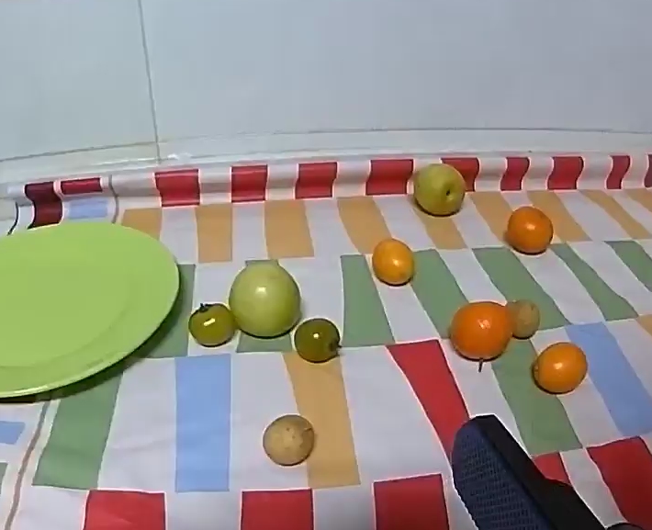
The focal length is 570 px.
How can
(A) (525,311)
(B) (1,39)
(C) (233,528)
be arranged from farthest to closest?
(B) (1,39), (A) (525,311), (C) (233,528)

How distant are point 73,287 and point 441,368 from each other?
282mm

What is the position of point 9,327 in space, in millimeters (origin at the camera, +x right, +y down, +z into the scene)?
(-231, 48, 368)

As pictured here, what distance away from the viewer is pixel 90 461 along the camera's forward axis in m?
0.278

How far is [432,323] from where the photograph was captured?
15.62 inches

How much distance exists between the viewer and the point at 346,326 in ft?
1.288

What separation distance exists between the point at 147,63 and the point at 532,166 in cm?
40.9

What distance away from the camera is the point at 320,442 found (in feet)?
0.997

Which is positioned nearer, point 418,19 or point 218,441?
point 218,441

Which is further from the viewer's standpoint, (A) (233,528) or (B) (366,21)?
(B) (366,21)

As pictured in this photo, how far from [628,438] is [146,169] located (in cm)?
47.0

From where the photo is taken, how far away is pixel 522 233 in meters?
0.472

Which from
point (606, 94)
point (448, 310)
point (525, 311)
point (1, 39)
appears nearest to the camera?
point (525, 311)

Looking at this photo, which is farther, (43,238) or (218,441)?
(43,238)

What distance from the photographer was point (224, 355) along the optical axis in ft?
1.187

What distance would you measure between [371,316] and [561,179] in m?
0.328

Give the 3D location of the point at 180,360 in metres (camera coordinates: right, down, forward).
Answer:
(-0.094, 0.063, 0.356)

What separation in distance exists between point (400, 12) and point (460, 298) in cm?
27.6

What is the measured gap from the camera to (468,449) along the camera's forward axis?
0.105m

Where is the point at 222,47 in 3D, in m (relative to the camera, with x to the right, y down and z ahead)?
(-0.091, -0.203, 0.493)

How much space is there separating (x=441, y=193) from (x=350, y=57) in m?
0.155

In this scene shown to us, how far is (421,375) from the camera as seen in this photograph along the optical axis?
0.351 metres

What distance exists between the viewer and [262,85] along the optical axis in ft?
1.704
